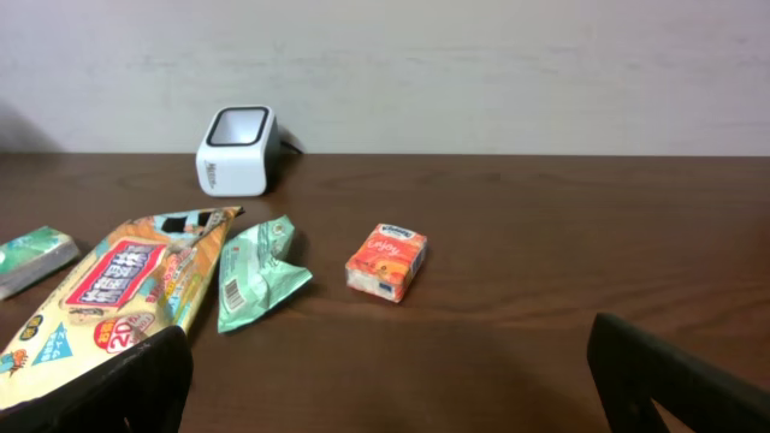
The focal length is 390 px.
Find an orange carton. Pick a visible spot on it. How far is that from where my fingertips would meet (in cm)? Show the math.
Where the fingertips would meet: pixel (380, 357), depth ≈ 9.5 cm
Orange carton: pixel (380, 268), depth ≈ 33.0 cm
Forward = object depth - fingertip depth = 33.0 - 9.5 = 23.5 cm
Right of the fingertips ≈ 0.0 cm
Down from the fingertips ≈ 1.1 cm
Total distance = sqrt(forward^2 + right^2 + down^2) = sqrt(23.5^2 + 0.0^2 + 1.1^2) = 23.5 cm
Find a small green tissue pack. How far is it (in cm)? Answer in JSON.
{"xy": [260, 278], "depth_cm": 31.0}
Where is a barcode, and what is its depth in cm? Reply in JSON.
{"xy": [234, 300], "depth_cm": 31.0}
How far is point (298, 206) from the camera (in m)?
0.483
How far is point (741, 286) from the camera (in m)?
0.337
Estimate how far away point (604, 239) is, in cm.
40.2
